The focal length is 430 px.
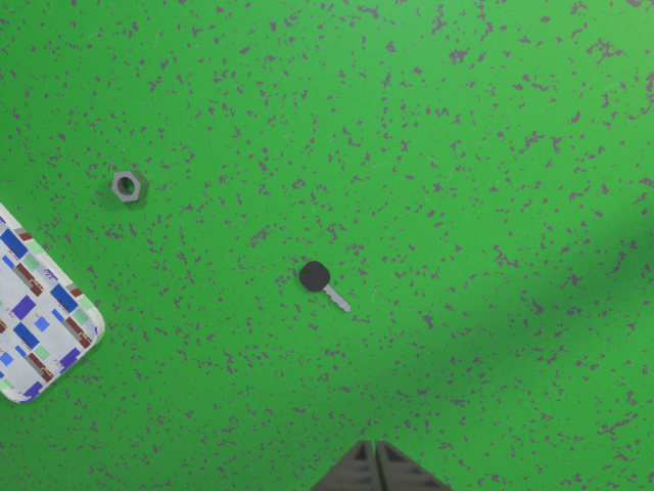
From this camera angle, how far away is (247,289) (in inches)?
15.54

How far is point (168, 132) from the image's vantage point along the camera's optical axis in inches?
14.50

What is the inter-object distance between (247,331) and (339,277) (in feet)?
0.35

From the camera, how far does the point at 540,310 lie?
350 mm

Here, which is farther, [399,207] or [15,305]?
[15,305]

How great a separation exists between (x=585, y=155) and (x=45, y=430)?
1.998ft

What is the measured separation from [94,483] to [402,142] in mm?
514

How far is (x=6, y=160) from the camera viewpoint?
405 mm

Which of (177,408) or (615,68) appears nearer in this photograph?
(615,68)

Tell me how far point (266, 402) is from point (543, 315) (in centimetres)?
26.7

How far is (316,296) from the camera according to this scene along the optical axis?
38.4 cm

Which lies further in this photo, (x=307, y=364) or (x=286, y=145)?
(x=307, y=364)

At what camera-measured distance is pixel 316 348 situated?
39.8 centimetres

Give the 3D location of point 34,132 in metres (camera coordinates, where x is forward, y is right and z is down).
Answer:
(0.392, -0.268, -0.103)

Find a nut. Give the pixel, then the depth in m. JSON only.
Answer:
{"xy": [123, 186], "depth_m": 0.383}

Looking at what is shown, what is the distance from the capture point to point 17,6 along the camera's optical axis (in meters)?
0.36

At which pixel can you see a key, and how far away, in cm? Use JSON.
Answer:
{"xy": [321, 282], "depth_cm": 37.5}

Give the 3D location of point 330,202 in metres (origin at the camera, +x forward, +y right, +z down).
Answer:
(0.358, 0.003, -0.036)

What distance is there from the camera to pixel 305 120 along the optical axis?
13.55 inches
